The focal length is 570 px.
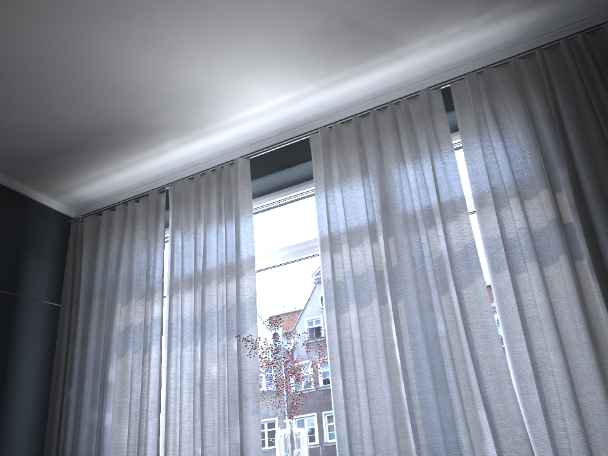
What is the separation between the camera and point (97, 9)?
2.89 metres

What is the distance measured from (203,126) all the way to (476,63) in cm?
175

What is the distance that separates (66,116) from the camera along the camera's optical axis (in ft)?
11.9

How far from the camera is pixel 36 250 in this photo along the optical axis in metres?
4.27

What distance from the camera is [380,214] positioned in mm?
3157

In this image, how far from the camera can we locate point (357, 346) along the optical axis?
2934 millimetres

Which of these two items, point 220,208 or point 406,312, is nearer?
point 406,312

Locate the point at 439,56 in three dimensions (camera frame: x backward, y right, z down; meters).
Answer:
(-3.36, 0.79, -1.00)

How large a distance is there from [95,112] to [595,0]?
2.93m

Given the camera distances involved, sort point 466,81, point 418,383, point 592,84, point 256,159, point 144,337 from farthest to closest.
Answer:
1. point 256,159
2. point 144,337
3. point 466,81
4. point 592,84
5. point 418,383

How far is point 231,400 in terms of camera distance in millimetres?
3102

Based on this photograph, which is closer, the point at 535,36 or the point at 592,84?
the point at 592,84

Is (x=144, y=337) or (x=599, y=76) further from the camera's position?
(x=144, y=337)

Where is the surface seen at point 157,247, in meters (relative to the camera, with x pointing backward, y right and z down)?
(-3.91, -1.00, 0.13)

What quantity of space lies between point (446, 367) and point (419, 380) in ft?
0.46

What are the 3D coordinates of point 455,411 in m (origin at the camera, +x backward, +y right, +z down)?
(-2.56, 0.69, 0.83)

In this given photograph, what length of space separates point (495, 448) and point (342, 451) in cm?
74

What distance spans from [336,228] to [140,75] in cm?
144

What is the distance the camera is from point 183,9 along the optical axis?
293 cm

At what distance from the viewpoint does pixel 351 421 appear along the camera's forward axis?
275 centimetres

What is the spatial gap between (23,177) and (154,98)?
4.52 ft

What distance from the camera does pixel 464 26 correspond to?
317cm

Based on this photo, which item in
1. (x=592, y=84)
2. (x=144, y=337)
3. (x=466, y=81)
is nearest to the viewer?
(x=592, y=84)
